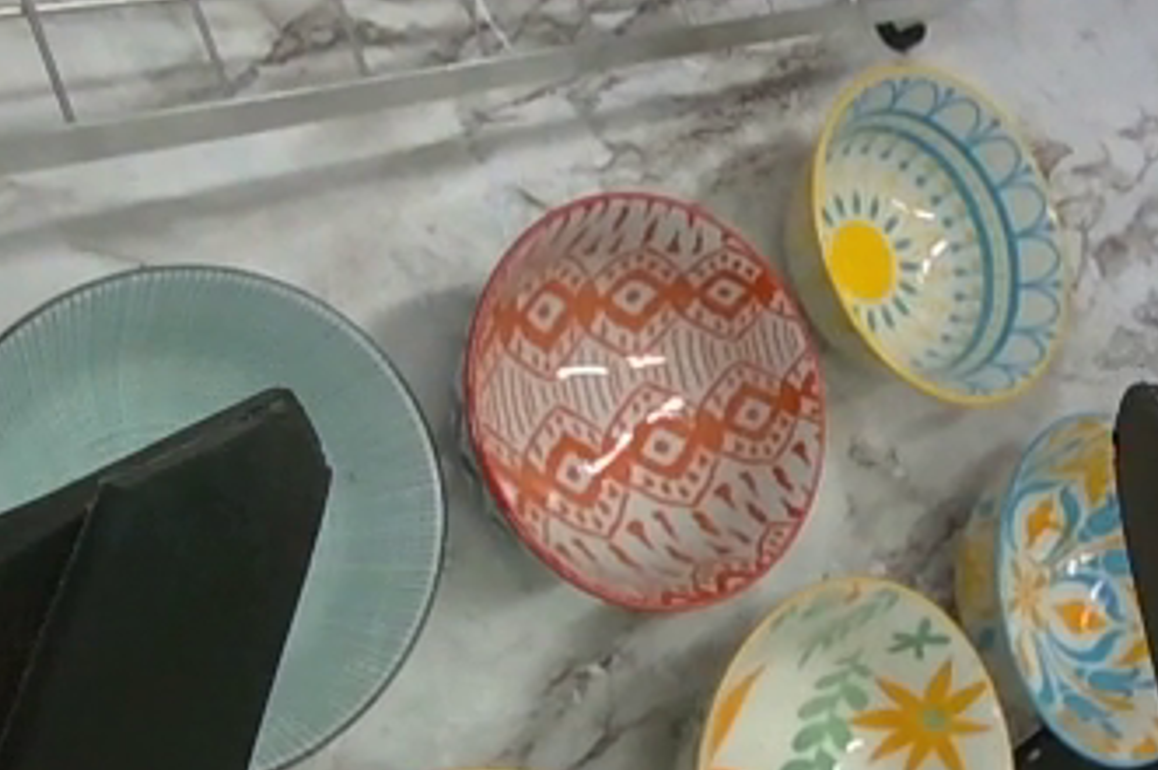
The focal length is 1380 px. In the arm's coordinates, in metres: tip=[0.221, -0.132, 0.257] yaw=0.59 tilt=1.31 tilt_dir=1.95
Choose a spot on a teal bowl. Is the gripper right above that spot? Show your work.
Teal bowl: at (134, 351)
Spot straight below the gripper: (120, 615)
Error right in the picture ≈ -0.015 m
Error up in the picture ≈ 0.055 m
Picture right, in the arm's axes = (cos(yaw), sin(yaw)) = (cos(0.59), sin(0.59)) = (0.831, 0.556)
Picture up, in the arm's axes = (-sin(yaw), cos(yaw)) = (-0.556, 0.831)
Move = error right × picture right + error up × picture up = -0.015 × (0.831, 0.556) + 0.055 × (-0.556, 0.831) = (-0.043, 0.037) m
Target = tip + move = (0.221, -0.132) + (-0.043, 0.037) = (0.178, -0.095) m
Length of the move = √((-0.043)² + 0.037²) = 0.057 m
Lined up (within 0.02 m)? 0.057 ≥ 0.02, so no
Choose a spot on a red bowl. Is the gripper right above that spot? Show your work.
Red bowl: at (641, 386)
Spot straight below the gripper: (120, 615)
Error right in the picture ≈ 0.140 m
Error up in the picture ≈ 0.077 m
Picture right, in the arm's axes = (cos(yaw), sin(yaw)) = (cos(0.59), sin(0.59)) = (0.831, 0.556)
Picture up, in the arm's axes = (-sin(yaw), cos(yaw)) = (-0.556, 0.831)
Move = error right × picture right + error up × picture up = 0.140 × (0.831, 0.556) + 0.077 × (-0.556, 0.831) = (0.074, 0.142) m
Target = tip + move = (0.221, -0.132) + (0.074, 0.142) = (0.295, 0.010) m
Length of the move = √(0.074² + 0.142²) = 0.160 m
Lined up (within 0.02 m)? 0.160 ≥ 0.02, so no
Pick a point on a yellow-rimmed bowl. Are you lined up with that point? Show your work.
Yellow-rimmed bowl: at (928, 260)
Spot straight below the gripper: (120, 615)
Error right in the picture ≈ 0.267 m
Error up in the picture ≈ 0.146 m
Picture right, in the arm's axes = (cos(yaw), sin(yaw)) = (cos(0.59), sin(0.59)) = (0.831, 0.556)
Picture up, in the arm's axes = (-sin(yaw), cos(yaw)) = (-0.556, 0.831)
Move = error right × picture right + error up × picture up = 0.267 × (0.831, 0.556) + 0.146 × (-0.556, 0.831) = (0.141, 0.270) m
Target = tip + move = (0.221, -0.132) + (0.141, 0.270) = (0.362, 0.138) m
Length of the move = √(0.141² + 0.270²) = 0.305 m
Lined up (within 0.02 m)? 0.305 ≥ 0.02, so no
